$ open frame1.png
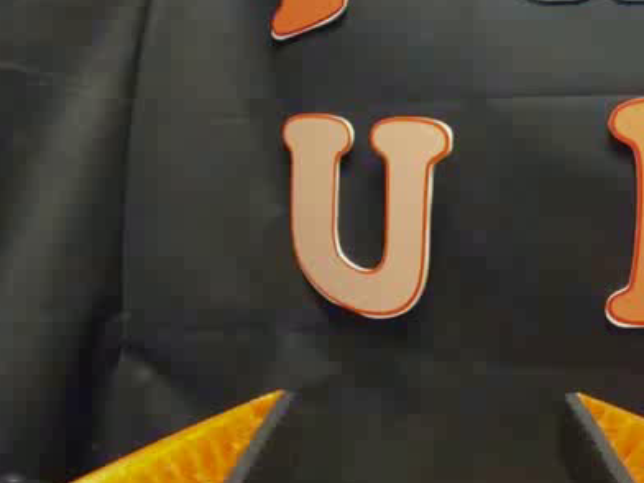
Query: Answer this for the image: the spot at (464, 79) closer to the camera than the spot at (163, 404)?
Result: yes
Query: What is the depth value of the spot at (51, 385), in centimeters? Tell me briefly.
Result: Around 81 centimetres.
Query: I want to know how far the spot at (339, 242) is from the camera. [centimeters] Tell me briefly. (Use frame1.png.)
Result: 85 centimetres.
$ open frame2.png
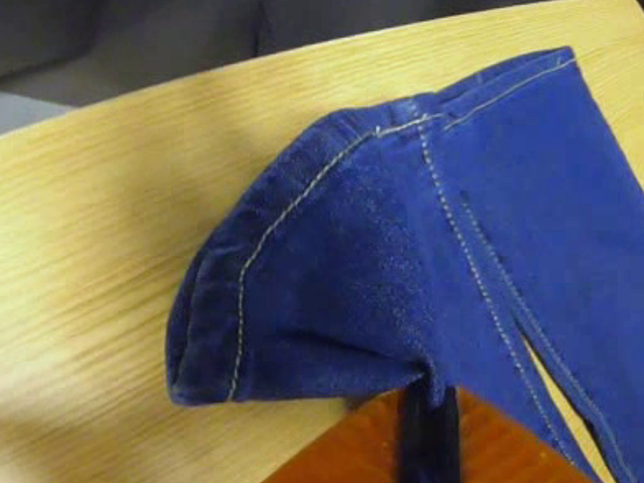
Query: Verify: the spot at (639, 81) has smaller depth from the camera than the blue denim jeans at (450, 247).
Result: no
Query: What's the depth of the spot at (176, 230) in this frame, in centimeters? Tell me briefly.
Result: 20 centimetres.
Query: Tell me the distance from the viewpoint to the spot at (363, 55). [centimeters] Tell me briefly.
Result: Approximately 26 centimetres.
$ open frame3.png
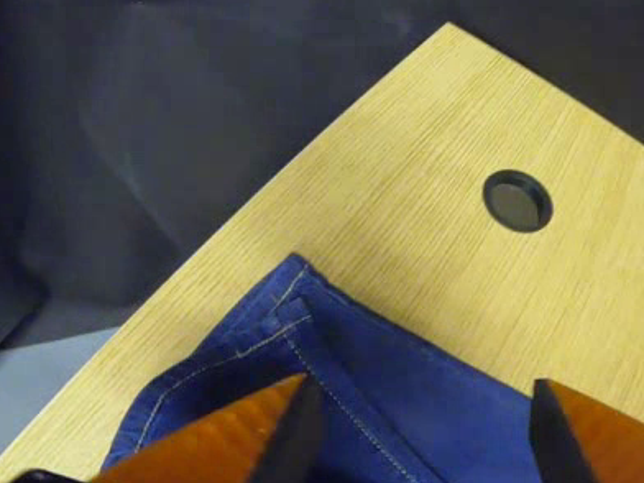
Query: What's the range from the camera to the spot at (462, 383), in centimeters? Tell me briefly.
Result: 30 centimetres, roughly.
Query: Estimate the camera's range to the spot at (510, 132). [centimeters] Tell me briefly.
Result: Roughly 42 centimetres.
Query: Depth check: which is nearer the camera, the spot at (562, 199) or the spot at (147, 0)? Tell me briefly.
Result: The spot at (562, 199), I think.
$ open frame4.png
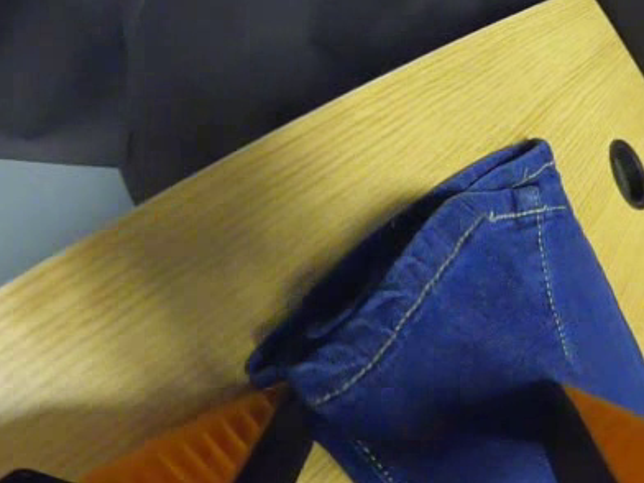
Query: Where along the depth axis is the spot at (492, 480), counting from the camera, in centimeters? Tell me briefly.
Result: The depth is 13 centimetres.
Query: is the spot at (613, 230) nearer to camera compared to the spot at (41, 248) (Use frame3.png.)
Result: yes
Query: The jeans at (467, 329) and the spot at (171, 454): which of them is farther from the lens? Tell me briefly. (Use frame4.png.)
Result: The jeans at (467, 329) is the farther one.
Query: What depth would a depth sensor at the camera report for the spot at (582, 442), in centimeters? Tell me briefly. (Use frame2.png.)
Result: Its depth is about 27 centimetres.
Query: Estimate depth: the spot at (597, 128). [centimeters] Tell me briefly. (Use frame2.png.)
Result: About 35 centimetres.
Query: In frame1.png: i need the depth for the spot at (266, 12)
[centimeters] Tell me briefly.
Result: Around 94 centimetres.
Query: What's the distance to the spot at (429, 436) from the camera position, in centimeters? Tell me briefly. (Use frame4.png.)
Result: Estimated at 13 centimetres.
